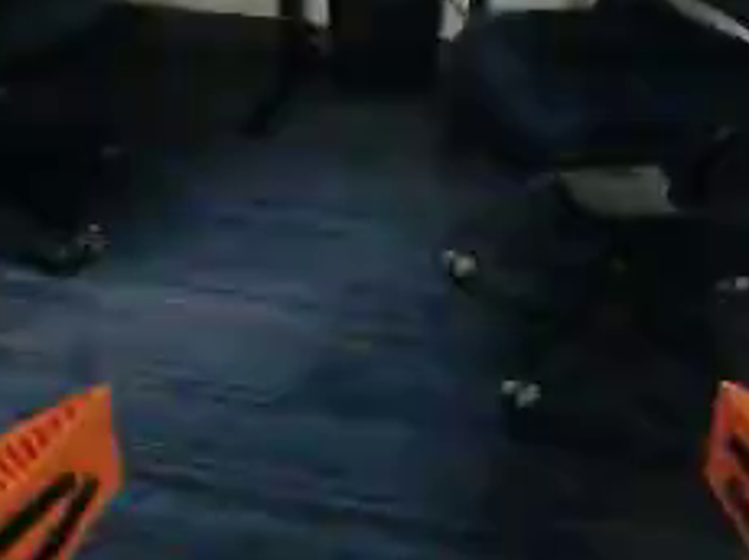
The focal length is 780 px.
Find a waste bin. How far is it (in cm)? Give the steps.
Location: (389, 4)
Edge pixels: (327, 13), (444, 13)
Apparent span = 444 − 327 = 117 px
True span ≈ 33.6 cm
Depth = focal length × true span ÷ apparent span = 780 × 33.6 ÷ 117 = 224.0 cm
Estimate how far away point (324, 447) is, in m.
1.261
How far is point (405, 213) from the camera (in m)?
1.803
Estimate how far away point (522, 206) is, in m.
1.847
